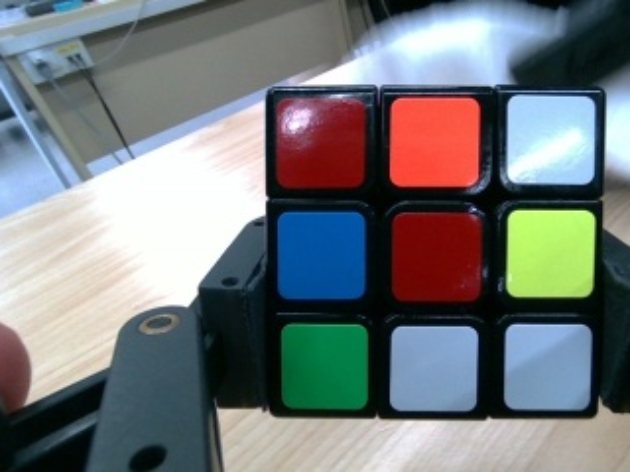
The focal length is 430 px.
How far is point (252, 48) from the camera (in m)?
1.558
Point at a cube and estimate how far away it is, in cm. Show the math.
Location: (434, 252)
Edge pixels: (392, 257), (483, 257)
Apparent size = 483 - 392 = 91 px
Physical size: about 1.7 cm
Depth = focal length * physical size / apparent size = 430 * 1.7 / 91 = 8.0 cm
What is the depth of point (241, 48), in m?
1.530
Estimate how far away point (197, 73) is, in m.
1.468
